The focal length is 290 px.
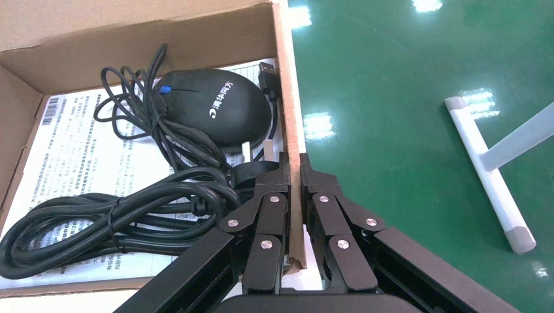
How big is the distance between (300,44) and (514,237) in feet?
3.04

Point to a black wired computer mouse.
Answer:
(213, 107)

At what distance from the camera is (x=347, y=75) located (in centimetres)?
103.7

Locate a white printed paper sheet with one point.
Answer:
[71, 157]

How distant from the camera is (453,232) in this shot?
80.0 cm

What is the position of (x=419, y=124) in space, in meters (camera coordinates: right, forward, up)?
(0.468, 0.943, 0.116)

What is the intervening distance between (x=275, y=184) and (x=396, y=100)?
973 mm

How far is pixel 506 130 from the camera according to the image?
0.90 m

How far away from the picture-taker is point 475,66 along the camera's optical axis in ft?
3.28

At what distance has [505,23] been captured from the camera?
3.446 feet

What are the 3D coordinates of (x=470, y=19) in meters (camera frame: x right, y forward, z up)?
(0.728, 1.071, 0.532)

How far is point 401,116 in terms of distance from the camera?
0.96 m

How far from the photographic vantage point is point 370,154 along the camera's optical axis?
921 mm

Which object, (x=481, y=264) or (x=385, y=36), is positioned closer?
(x=481, y=264)

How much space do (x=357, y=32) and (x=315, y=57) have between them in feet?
0.65

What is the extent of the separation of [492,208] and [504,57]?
572 mm

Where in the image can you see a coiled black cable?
[124,212]

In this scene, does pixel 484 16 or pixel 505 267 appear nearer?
pixel 505 267

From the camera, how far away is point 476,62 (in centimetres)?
100.5
